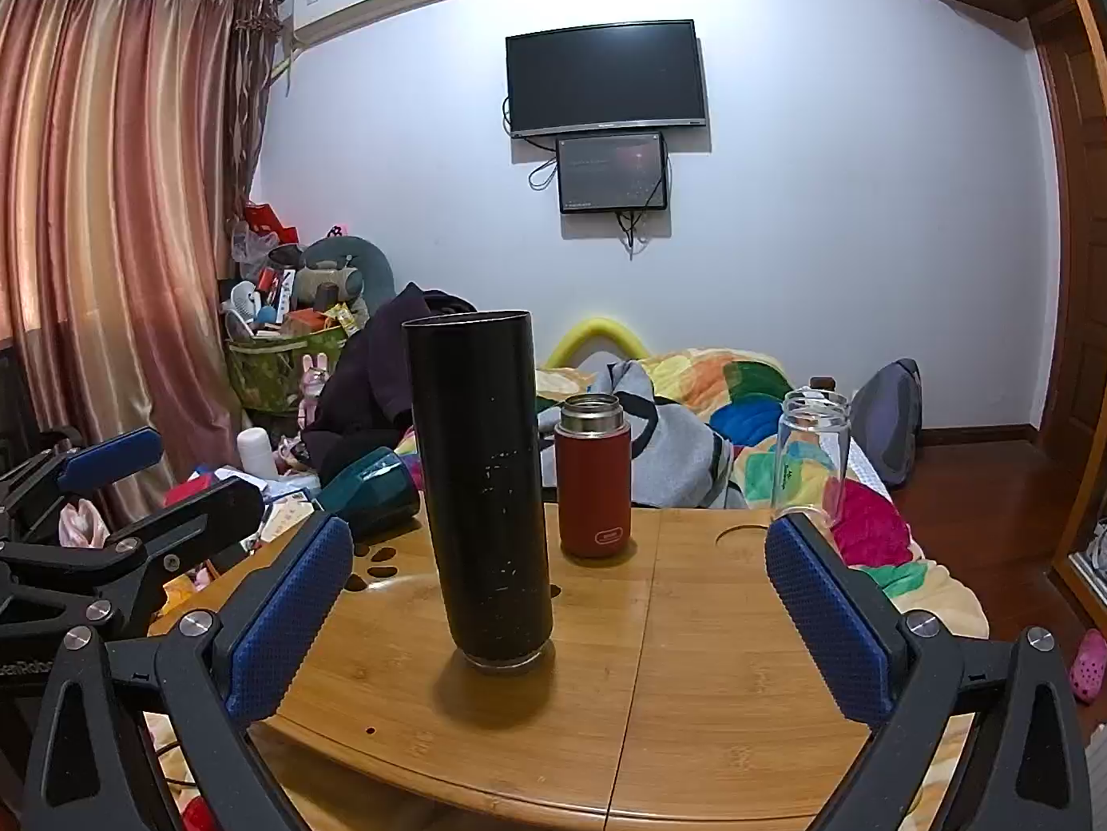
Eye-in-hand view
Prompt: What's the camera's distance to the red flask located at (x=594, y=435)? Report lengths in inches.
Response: About 14 in.

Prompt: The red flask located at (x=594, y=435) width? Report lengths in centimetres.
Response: Something like 6 cm.

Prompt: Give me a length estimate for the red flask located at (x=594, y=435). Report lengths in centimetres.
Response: Best guess, 13 cm.

